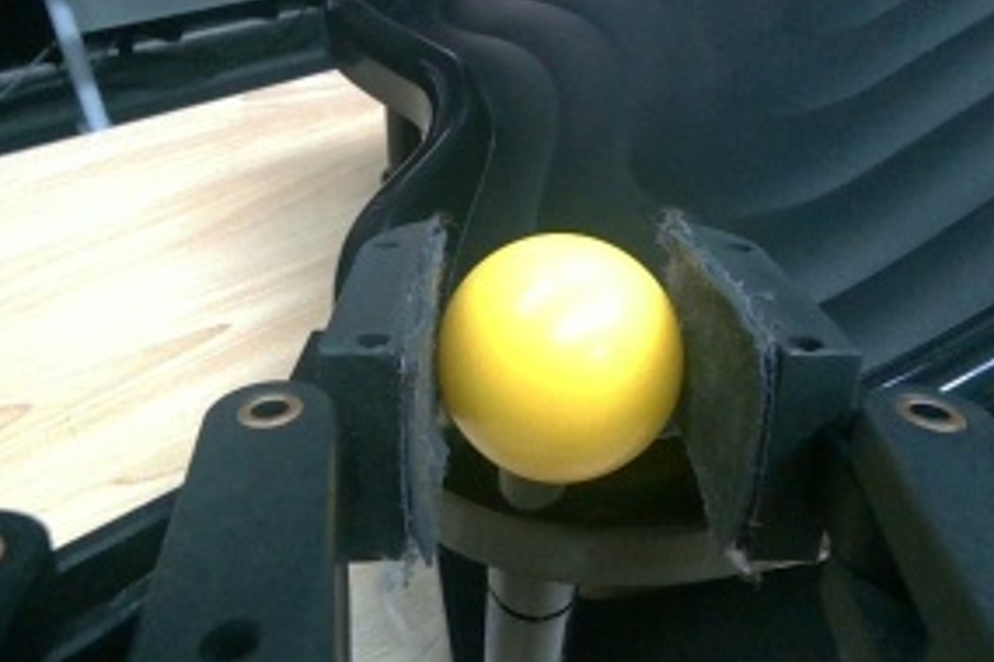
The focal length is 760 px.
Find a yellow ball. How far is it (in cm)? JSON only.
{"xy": [559, 357], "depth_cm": 8.3}
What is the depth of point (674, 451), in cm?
9.9
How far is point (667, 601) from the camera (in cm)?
19.8
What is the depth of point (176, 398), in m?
0.262
